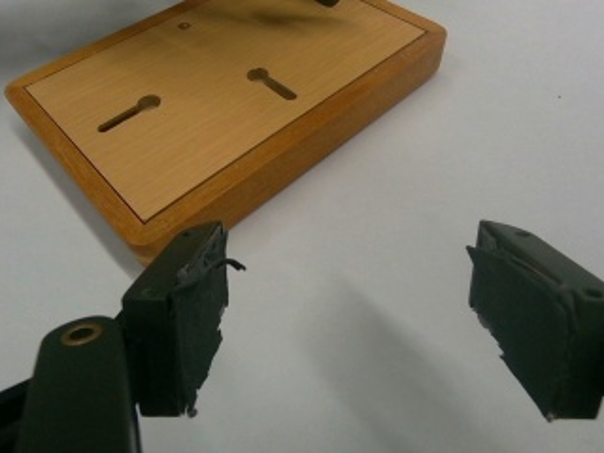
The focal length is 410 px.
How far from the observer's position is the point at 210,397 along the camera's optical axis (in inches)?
5.04

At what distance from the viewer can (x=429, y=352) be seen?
0.433ft

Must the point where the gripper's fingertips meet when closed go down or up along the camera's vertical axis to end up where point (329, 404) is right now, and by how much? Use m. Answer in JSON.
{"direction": "down", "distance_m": 0.048}

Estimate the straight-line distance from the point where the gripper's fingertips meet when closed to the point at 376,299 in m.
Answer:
0.039

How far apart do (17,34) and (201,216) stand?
0.650 ft

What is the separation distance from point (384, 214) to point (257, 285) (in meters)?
0.057

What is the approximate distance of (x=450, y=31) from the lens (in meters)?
0.232

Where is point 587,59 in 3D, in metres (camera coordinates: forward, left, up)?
(0.212, -0.152, 0.089)

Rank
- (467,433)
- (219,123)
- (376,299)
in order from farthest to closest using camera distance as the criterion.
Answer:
(219,123), (376,299), (467,433)

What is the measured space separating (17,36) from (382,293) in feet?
0.844

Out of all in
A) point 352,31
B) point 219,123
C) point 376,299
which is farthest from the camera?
point 352,31

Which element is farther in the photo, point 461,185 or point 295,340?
point 461,185

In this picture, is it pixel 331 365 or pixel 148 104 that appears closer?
pixel 331 365

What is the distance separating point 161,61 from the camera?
19.1 cm

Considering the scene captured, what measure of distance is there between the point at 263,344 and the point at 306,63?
0.123 meters

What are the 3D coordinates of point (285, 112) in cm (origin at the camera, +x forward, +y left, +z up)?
(16.7, 0.6, 4.6)

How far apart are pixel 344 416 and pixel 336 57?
0.148 meters

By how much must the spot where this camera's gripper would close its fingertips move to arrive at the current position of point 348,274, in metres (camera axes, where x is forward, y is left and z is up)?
(0.037, -0.005, -0.011)

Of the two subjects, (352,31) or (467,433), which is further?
(352,31)

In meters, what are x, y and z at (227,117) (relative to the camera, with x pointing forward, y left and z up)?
(0.167, 0.030, 0.044)

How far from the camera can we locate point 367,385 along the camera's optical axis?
0.127 meters

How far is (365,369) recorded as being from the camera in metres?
0.130

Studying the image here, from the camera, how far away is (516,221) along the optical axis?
0.157 meters

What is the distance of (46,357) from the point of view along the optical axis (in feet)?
0.201

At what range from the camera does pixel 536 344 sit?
7.3 centimetres

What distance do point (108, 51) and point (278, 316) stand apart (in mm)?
153

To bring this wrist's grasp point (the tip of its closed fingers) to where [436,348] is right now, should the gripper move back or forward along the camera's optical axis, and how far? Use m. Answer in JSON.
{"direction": "forward", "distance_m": 0.020}
